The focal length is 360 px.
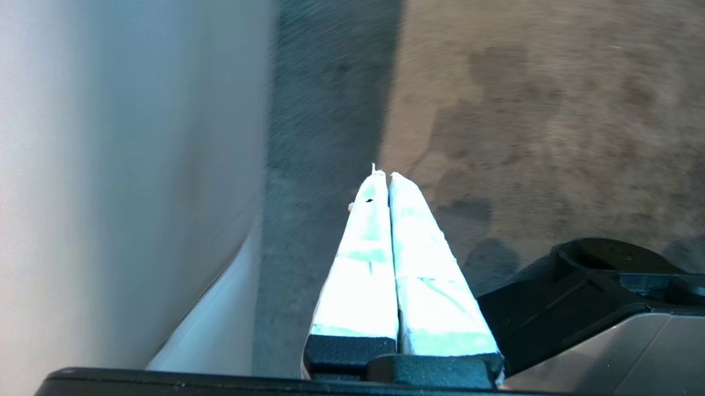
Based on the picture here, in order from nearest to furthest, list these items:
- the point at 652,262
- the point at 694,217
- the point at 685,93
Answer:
the point at 652,262
the point at 685,93
the point at 694,217

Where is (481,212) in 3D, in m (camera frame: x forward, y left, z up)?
(0.520, -0.187, -0.011)

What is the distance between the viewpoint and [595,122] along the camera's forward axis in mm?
478

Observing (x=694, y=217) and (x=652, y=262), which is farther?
(x=694, y=217)

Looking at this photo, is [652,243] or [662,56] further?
[652,243]

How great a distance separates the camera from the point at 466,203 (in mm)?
517

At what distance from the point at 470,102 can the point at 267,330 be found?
471 mm

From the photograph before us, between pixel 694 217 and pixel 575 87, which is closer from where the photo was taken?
pixel 575 87

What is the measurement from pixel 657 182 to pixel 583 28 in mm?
242

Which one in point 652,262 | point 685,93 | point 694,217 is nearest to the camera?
point 652,262

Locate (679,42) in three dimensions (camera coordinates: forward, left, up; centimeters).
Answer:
(44.7, -41.3, 20.5)

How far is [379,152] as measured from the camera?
1.638 feet

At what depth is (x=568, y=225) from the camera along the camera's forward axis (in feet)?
1.711

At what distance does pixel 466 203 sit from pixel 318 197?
21.5cm

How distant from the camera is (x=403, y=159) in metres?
0.501

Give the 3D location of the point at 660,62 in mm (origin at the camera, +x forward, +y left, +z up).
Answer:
(454, -396, 183)

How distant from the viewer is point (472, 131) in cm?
48.8

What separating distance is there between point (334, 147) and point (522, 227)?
0.300 metres

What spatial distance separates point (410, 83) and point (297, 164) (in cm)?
18.9

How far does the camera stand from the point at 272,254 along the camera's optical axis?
0.548 m

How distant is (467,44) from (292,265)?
0.398m

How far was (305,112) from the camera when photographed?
0.487 metres

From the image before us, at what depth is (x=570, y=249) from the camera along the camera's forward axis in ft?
1.638
